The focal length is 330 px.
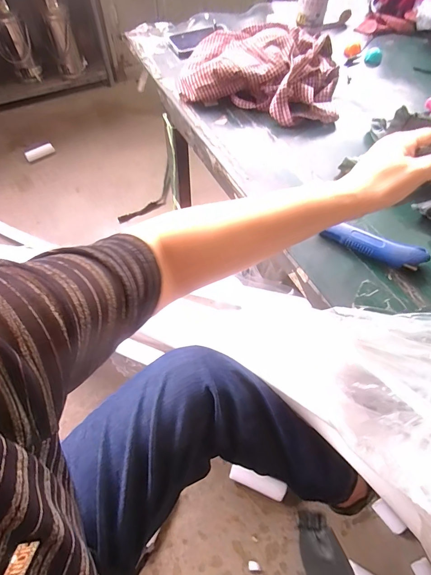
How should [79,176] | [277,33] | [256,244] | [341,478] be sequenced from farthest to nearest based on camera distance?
[79,176] → [277,33] → [341,478] → [256,244]

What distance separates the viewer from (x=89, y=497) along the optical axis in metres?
0.39

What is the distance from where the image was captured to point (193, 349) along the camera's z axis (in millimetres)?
448

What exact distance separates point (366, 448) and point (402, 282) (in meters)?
0.22

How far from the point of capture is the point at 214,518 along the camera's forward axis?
2.851ft

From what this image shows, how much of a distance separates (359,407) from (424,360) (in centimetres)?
8.8

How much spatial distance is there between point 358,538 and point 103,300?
1.01 m

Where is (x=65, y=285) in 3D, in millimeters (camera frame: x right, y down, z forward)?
(-97, -2, 212)

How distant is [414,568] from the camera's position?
82.3cm

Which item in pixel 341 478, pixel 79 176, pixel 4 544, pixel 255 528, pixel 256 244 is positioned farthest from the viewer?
pixel 79 176

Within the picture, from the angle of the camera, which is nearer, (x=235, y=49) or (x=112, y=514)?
(x=112, y=514)

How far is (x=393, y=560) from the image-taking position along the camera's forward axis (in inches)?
32.85

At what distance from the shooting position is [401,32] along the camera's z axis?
84.1cm

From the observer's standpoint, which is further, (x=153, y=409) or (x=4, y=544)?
(x=153, y=409)

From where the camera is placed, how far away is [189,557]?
832 mm

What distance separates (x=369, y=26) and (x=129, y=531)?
1169 mm

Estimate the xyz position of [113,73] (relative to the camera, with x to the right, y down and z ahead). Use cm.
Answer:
(-61.1, -128.0, 196.4)

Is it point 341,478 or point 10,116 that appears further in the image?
point 10,116

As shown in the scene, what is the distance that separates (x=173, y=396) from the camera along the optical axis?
40.3 cm

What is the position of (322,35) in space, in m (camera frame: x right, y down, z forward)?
(0.215, -0.506, 0.662)

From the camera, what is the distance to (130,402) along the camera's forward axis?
0.41m

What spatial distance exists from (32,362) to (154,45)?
82.0cm

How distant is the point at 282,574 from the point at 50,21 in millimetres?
2416
